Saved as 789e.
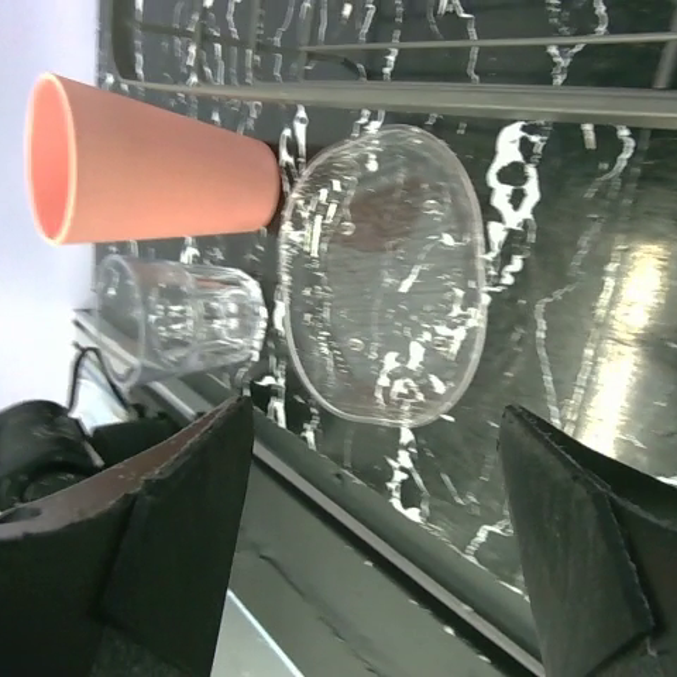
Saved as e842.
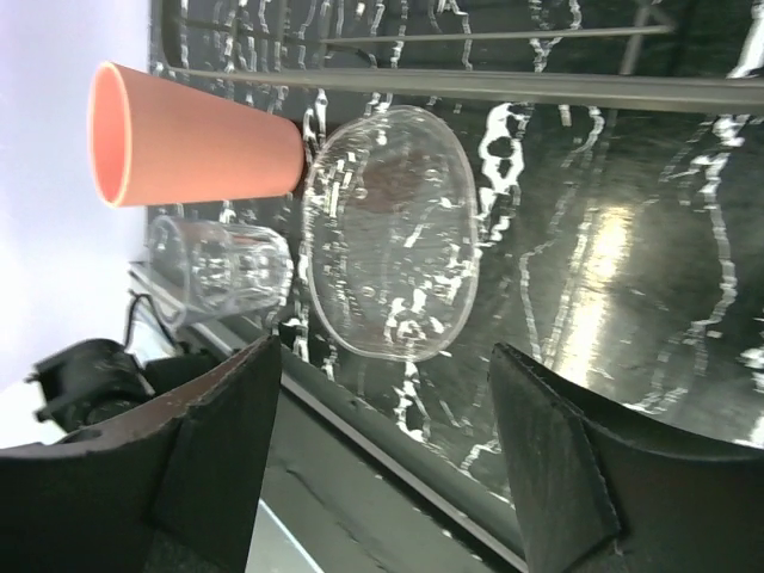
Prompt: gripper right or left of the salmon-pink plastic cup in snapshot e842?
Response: right

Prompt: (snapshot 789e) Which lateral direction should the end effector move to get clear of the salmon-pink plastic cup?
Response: right

